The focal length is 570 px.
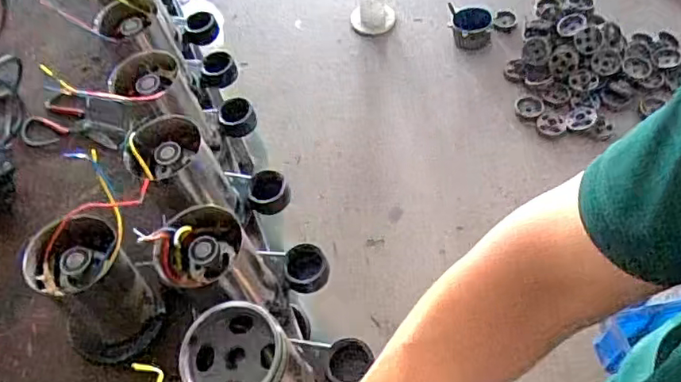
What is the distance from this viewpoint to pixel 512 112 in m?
1.805

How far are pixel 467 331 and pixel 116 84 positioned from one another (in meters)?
0.530

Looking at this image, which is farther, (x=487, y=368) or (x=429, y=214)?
(x=429, y=214)

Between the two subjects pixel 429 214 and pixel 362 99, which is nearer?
pixel 429 214

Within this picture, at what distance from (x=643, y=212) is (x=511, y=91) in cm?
162.3

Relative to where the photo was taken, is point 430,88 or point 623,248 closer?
point 623,248

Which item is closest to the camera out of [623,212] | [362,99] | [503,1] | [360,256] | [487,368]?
[623,212]

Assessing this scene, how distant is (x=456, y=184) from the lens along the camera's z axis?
1675mm

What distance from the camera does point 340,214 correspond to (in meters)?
1.653

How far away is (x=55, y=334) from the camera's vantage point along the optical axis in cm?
69.7

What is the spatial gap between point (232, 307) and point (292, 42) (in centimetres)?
163.1

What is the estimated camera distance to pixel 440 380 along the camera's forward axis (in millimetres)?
424

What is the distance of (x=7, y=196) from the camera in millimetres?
791

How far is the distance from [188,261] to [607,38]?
174.3cm

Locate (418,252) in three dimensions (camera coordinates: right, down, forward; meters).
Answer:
(0.216, 0.170, 1.569)

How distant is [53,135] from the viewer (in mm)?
885

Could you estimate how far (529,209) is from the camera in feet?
1.298

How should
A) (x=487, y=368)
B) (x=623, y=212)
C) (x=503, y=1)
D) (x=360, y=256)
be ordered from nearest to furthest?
1. (x=623, y=212)
2. (x=487, y=368)
3. (x=360, y=256)
4. (x=503, y=1)

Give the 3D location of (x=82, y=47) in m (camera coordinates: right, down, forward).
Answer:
(-0.445, -0.248, 0.980)

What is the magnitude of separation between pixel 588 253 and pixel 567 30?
5.593 ft

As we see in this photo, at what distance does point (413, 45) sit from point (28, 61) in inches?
49.63

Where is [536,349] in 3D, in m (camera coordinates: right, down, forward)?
(0.141, 0.114, 0.407)

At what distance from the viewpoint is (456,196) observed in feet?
5.426
